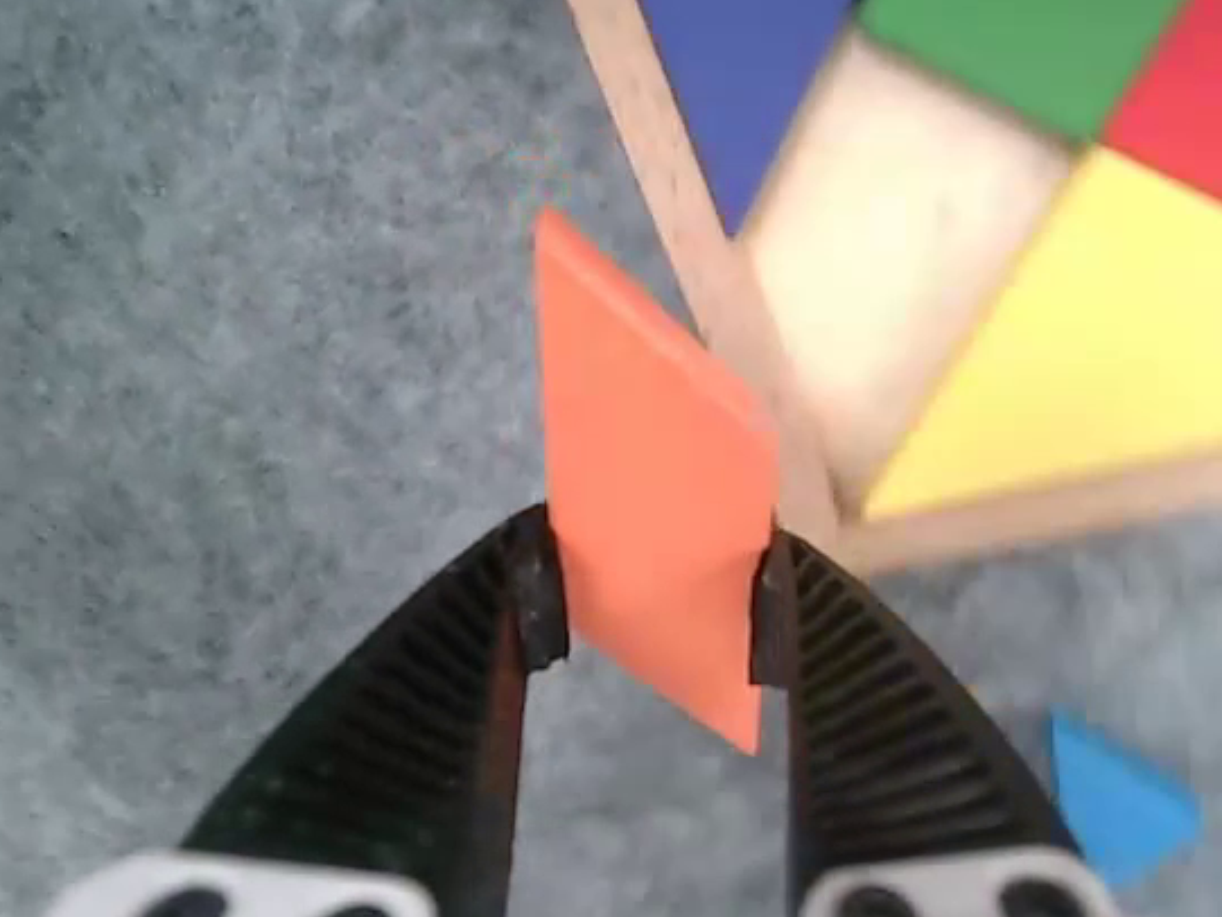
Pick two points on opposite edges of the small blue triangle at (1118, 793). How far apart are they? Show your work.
Physical span ≈ 3.6 cm
Endpoints: (1058, 707), (1164, 859)
Apparent span = √((1164 - 1058)² + (859 - 707)²) = 185 px
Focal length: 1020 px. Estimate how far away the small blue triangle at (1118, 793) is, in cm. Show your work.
Distance from the camera = focal length · physical span / apparent span = 1020 · 3.6 / 185 = 19.8 cm
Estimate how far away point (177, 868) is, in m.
0.074
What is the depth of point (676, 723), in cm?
21.1
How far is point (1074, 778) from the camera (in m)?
0.193
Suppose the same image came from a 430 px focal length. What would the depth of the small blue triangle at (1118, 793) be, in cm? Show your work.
Distance from the camera = focal length · physical span / apparent span = 430 · 3.6 / 185 = 8.4 cm
